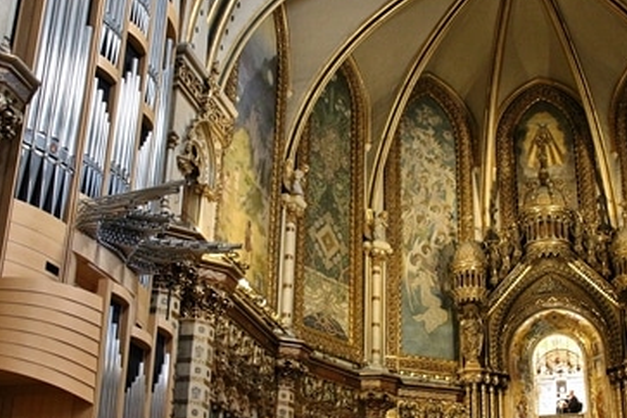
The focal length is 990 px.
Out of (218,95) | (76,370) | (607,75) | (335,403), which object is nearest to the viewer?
(76,370)

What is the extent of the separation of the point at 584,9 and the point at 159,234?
16604mm

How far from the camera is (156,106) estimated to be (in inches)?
628

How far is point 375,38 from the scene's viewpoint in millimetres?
27063

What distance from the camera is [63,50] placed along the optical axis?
13.2 metres

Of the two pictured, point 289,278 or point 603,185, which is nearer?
point 289,278

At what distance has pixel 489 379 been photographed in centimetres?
2486

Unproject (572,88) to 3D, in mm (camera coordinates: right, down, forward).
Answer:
(7619, -3531, 28863)

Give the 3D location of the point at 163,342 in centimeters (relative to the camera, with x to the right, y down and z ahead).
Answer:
(-226, 202, 1491)

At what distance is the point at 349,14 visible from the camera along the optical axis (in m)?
25.3

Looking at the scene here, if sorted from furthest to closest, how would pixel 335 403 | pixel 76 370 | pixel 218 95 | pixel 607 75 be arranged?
pixel 607 75
pixel 335 403
pixel 218 95
pixel 76 370

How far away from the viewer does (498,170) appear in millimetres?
28618

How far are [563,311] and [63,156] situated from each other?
53.5 feet

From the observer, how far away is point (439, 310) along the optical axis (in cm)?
2657

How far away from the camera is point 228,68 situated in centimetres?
2055

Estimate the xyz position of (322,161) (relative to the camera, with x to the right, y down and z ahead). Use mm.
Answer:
(233, -1258, 26260)

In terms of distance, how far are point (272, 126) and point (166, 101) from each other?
734 centimetres

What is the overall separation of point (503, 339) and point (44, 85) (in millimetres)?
16025

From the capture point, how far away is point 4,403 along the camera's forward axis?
1183cm

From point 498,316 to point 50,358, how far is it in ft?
53.6

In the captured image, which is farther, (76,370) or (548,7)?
(548,7)

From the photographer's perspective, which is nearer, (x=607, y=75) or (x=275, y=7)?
(x=275, y=7)

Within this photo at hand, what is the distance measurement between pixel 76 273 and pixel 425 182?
54.5ft
